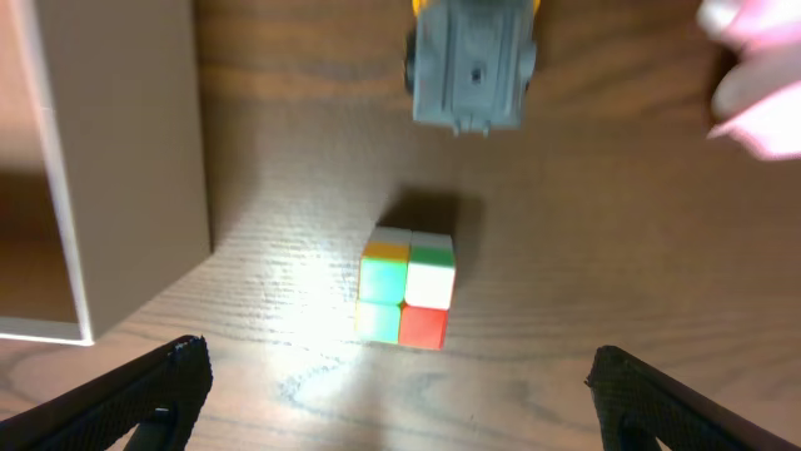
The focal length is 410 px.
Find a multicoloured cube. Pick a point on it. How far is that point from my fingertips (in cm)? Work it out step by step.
Where the fingertips would meet: pixel (396, 373), depth ~ 9.5 cm
Multicoloured cube: pixel (407, 271), depth ~ 21.2 cm
Forward = object depth - fingertip depth = 21.2 - 9.5 = 11.7 cm
Right of the fingertips ~ 0.6 cm
Down from the fingertips ~ -1.0 cm
Total distance = sqrt(forward**2 + right**2 + down**2) = sqrt(11.7**2 + 0.6**2 + (-1.0)**2) = 11.8 cm
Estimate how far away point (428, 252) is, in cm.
22.6
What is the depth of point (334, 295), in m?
0.275
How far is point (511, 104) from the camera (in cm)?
16.6
